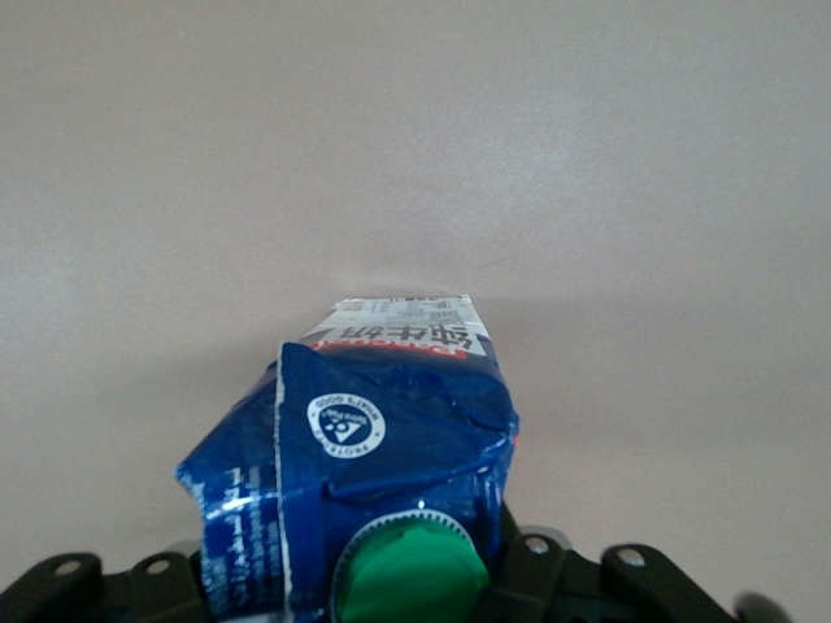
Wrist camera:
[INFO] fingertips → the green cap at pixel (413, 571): 3 in
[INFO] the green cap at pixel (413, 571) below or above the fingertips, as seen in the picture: below
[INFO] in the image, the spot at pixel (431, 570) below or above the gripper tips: below
